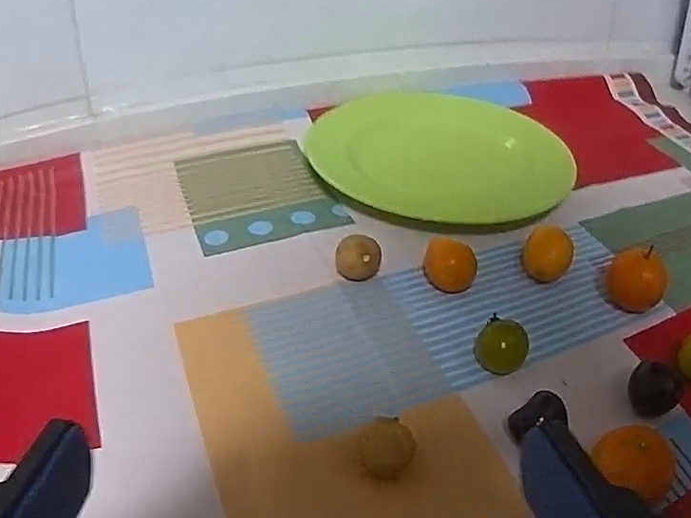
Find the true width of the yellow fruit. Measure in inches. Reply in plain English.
Just about 1.1 inches.
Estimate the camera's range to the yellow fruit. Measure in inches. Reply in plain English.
The depth is 9.4 inches.
